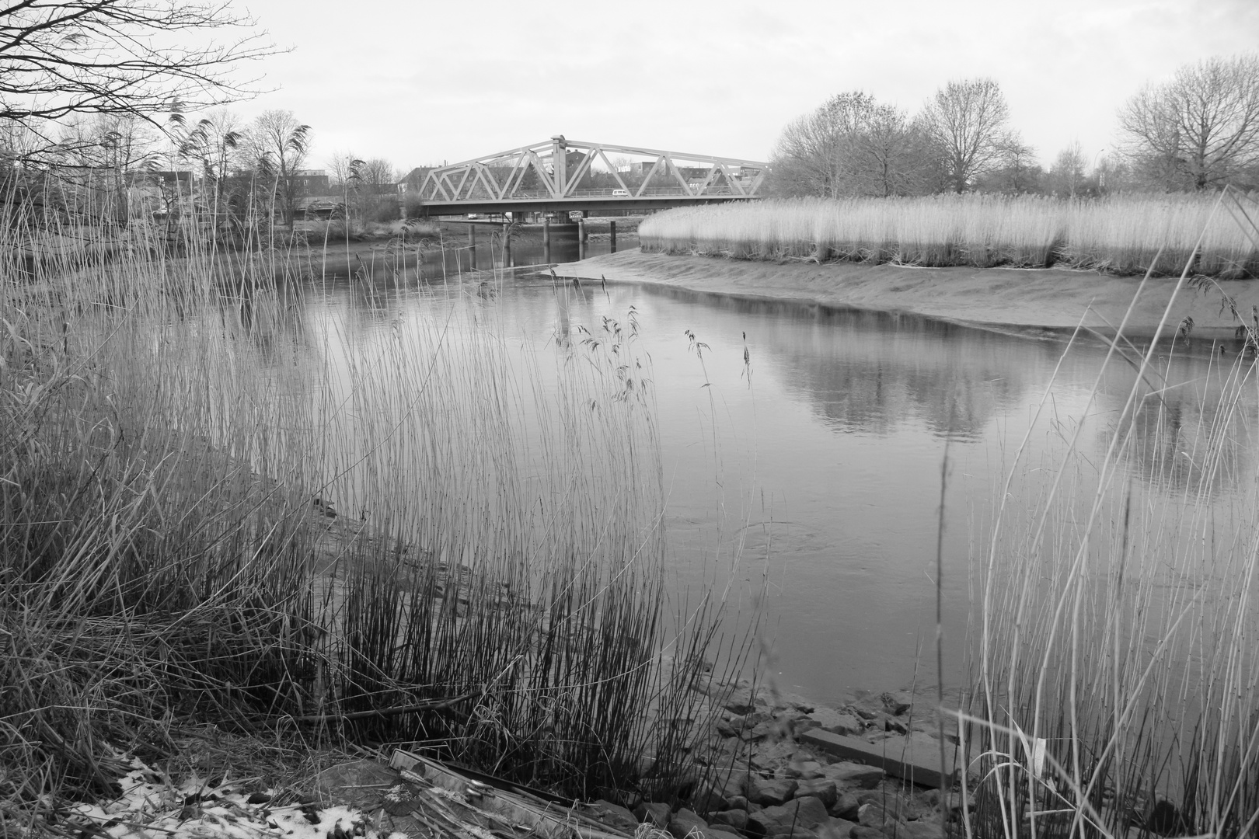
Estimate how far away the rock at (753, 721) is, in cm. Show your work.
Edges: (731, 727), (767, 714)
Physical size ≈ 14.1 cm
Size in the image = √((767 - 731)² + (727 - 714)²) = 38 px
Focal length ≈ 890 px
Depth = focal length · physical size / size in the image = 890 · 14.1 / 38 = 330.2 cm
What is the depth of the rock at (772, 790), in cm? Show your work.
Edges: (748, 788), (796, 789)
Physical size ≈ 15.1 cm
Size in the image = √((796 - 748)² + (789 - 788)²) = 48 px
Depth = focal length · physical size / size in the image = 890 · 15.1 / 48 = 280.0 cm
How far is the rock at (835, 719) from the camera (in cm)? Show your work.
Edges: (809, 714), (864, 729)
Physical size ≈ 20.7 cm
Size in the image = √((864 - 809)² + (729 - 714)²) = 57 px
Depth = focal length · physical size / size in the image = 890 · 20.7 / 57 = 323.2 cm
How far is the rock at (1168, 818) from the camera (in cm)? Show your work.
Edges: (1145, 824), (1186, 824)
Physical size ≈ 11.3 cm
Size in the image = 1186 - 1145 = 41 px
Depth = focal length · physical size / size in the image = 890 · 11.3 / 41 = 245.3 cm
